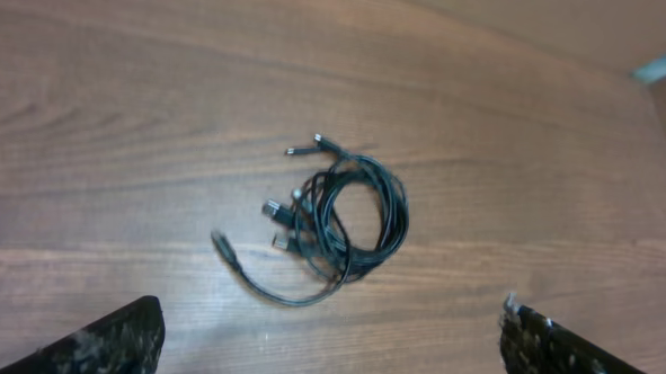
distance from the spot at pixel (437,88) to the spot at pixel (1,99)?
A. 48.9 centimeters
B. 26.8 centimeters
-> A
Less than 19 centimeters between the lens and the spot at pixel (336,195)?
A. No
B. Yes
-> A
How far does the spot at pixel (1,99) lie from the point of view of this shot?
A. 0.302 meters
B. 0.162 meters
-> A
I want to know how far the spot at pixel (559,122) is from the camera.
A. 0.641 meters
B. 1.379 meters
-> A
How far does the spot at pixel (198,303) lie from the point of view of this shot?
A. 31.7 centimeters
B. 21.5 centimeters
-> A
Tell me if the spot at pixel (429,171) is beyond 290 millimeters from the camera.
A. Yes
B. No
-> A
